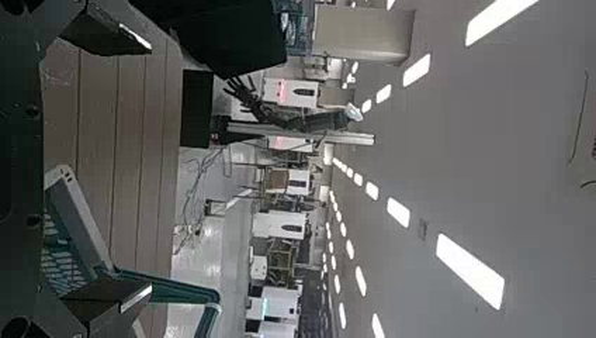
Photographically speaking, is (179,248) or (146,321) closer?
(146,321)

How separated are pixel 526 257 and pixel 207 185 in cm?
285.8

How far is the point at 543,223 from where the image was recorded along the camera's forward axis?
2.08 meters

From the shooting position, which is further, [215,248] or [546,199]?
[215,248]

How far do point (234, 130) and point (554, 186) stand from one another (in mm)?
2283

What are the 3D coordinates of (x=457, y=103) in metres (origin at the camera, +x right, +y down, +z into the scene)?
(1.704, -0.748, 3.283)

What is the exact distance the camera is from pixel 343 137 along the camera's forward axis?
2372mm

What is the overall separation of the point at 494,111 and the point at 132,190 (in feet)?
9.83

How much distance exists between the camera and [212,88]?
2205mm

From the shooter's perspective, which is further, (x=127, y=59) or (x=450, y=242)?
(x=450, y=242)

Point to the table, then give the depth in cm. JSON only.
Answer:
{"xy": [127, 127], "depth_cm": 56.7}

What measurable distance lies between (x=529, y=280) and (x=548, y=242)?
0.32 meters

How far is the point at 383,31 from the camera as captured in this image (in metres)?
4.59

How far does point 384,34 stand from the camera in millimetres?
4597

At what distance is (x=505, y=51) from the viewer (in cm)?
263.9

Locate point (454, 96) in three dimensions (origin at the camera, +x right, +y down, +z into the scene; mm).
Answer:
(1713, -844, 3360)

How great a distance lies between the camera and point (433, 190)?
358.7 centimetres

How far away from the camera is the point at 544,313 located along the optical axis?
2.00 meters
